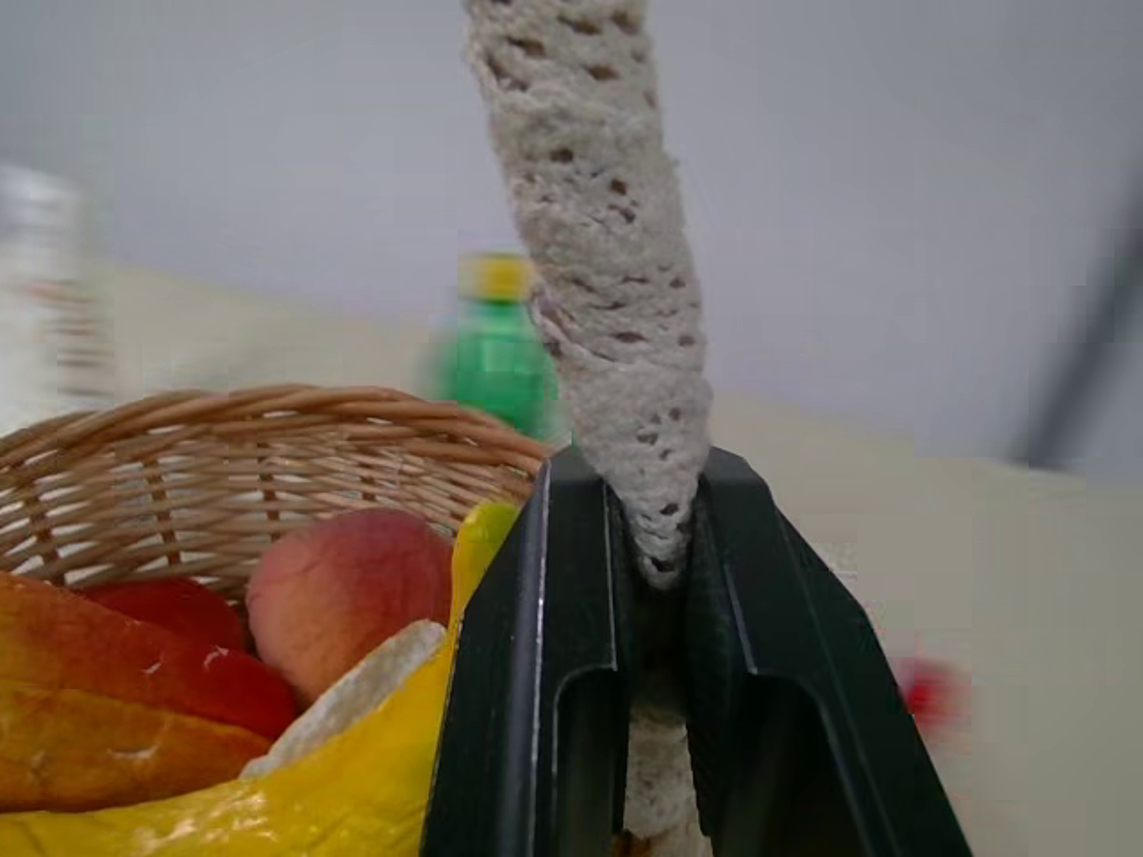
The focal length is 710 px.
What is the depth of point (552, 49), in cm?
6.1
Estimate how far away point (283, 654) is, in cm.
19.1
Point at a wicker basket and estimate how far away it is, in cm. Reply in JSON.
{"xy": [175, 482], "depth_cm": 22.7}
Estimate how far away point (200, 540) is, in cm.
23.3
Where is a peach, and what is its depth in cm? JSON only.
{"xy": [350, 579], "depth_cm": 19.9}
